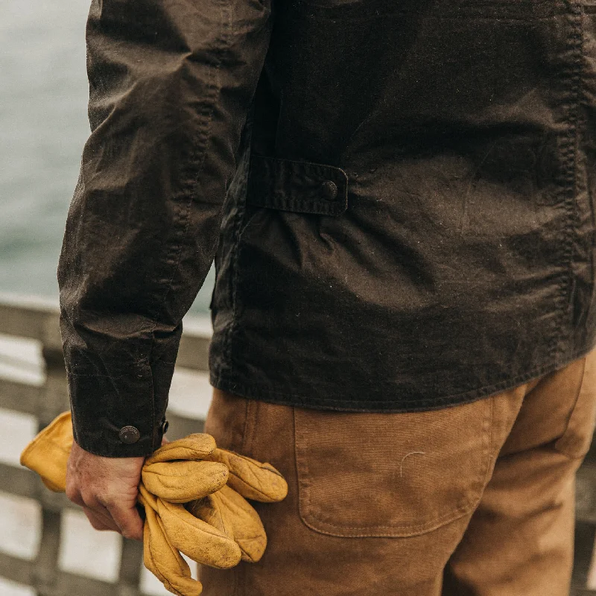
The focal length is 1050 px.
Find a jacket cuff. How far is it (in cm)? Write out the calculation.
Position in the image: (116, 413)
Edge pixels: (69, 392), (162, 434)
Size in the image = sqrt((162 - 69)^2 + (434 - 392)^2) = 102 px
Real size ≈ 8.4 cm
Distance = focal length * real size / size in the image = 1050 * 8.4 / 102 = 86.5 cm
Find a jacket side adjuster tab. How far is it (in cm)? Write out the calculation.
Position in the image: (296, 186)
Edge pixels: (248, 178), (347, 194)
Size in the image = sqrt((347 - 248)^2 + (194 - 178)^2) = 100 px
Real size ≈ 8.4 cm
Distance = focal length * real size / size in the image = 1050 * 8.4 / 100 = 88.2 cm
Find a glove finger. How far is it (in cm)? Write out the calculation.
Position in the image: (184, 479)
Edge pixels: (143, 480), (227, 477)
Size in the image = sqrt((227 - 143)^2 + (480 - 477)^2) = 84 px
Real size ≈ 7.0 cm
Distance = focal length * real size / size in the image = 1050 * 7.0 / 84 = 87.5 cm
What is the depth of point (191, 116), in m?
0.796
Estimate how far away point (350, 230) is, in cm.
86.9
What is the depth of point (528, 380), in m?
0.915
